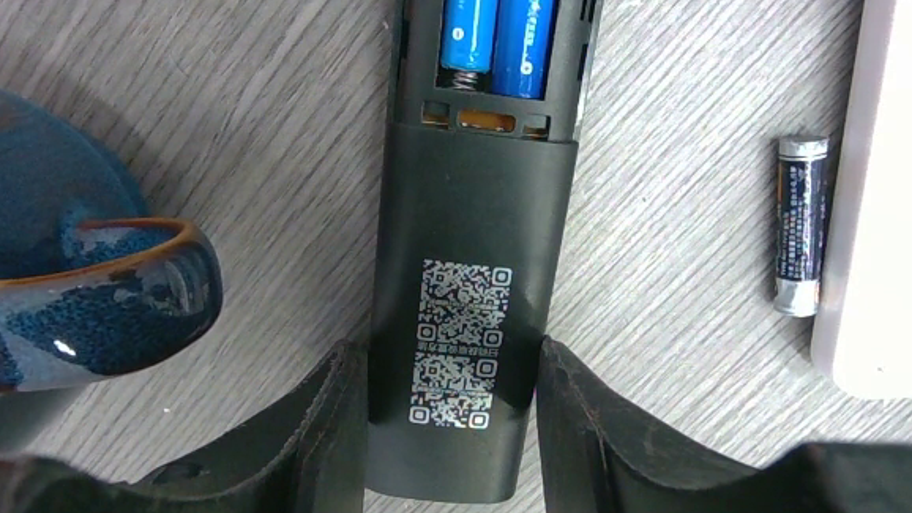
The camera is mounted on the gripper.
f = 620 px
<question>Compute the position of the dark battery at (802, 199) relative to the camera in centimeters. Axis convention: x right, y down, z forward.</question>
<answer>[7.5, -1.7, 13.8]</answer>
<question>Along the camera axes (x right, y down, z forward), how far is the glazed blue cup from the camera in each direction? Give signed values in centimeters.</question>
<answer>[-4.5, 0.2, 7.2]</answer>
